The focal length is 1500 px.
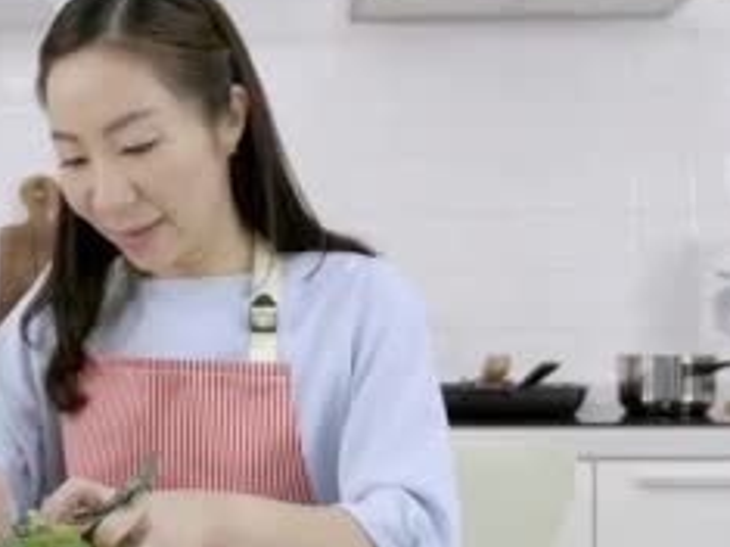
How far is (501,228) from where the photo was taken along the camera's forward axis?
3.02 metres

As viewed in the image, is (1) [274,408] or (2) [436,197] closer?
(1) [274,408]

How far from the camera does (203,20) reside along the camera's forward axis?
1.39m

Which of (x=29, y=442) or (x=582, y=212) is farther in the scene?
(x=582, y=212)

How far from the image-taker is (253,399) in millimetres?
1386

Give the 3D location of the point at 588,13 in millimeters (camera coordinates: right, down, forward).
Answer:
(434, -507, 3008)

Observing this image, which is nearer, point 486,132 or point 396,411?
point 396,411

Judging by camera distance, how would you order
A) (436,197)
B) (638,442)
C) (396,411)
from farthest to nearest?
(436,197) > (638,442) > (396,411)

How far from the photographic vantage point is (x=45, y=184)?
2888 millimetres

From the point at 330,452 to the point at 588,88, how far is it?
178cm

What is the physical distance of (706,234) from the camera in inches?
119

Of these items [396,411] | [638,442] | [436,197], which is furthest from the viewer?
[436,197]

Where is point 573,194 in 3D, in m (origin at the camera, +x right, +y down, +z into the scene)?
(0.41, -0.16, 3.03)

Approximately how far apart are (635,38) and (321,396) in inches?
72.1

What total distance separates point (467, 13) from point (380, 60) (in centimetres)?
19

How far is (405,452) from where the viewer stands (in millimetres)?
1296

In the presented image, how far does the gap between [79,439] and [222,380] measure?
0.16 meters

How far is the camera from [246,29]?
9.94ft

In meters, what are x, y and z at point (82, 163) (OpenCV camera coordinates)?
(-0.25, -0.10, 1.31)

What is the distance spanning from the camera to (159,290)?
1499mm

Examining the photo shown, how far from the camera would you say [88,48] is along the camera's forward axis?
4.32ft

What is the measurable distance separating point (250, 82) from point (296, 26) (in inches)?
64.5

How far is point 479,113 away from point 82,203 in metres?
1.81
